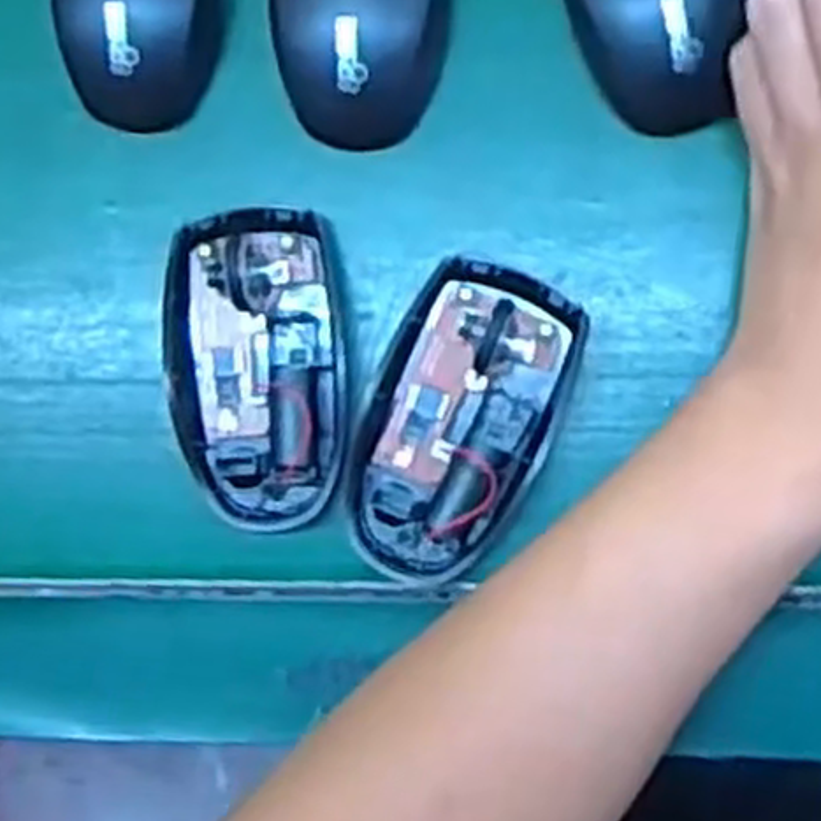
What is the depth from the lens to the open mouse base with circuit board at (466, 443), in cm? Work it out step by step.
Opposite edges: (524, 274), (400, 584)
Physical span across the line of sight ≈ 10.8 cm
Span in pixels = √((524 − 400)² + (584 − 274)²) = 334 px
Focal length ≈ 1350 px
Depth = focal length × physical span ÷ span in pixels = 1350 × 10.8 ÷ 334 = 43.7 cm
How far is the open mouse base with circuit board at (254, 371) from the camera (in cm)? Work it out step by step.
Opposite edges: (257, 209), (254, 531)
Physical span across the line of sight ≈ 10.7 cm
Span in pixels = √((257 − 254)² + (531 − 209)²) = 322 px
Depth = focal length × physical span ÷ span in pixels = 1350 × 10.7 ÷ 322 = 44.9 cm
